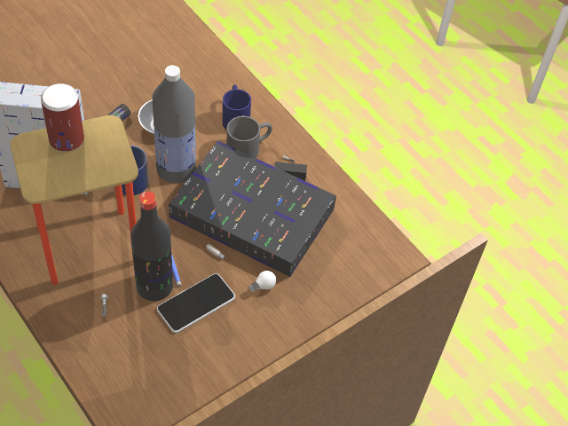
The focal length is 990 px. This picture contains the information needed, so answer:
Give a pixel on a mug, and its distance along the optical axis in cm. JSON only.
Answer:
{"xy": [246, 134], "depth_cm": 228.1}

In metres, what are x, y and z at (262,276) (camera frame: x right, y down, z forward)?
(-0.045, 0.130, 2.037)

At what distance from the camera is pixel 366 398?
2179mm

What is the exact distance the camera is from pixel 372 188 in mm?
3057

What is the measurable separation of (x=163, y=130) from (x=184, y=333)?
0.425 meters

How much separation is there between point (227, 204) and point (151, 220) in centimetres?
30.8

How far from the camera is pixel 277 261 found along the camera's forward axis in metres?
2.062

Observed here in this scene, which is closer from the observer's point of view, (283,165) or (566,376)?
(283,165)

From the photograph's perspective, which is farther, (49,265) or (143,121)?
(143,121)

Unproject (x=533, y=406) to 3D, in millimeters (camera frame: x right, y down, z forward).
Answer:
(669, 517, 2657)

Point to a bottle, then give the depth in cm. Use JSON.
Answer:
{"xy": [152, 252], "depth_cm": 188.3}

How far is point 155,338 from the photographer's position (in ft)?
6.487

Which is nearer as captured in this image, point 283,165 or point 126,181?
point 126,181

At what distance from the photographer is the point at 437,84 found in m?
3.335

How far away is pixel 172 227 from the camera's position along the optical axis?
7.013ft

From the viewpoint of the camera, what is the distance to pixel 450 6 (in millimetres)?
3298

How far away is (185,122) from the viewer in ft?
6.746

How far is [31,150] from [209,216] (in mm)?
414

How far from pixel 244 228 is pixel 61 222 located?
0.396 meters
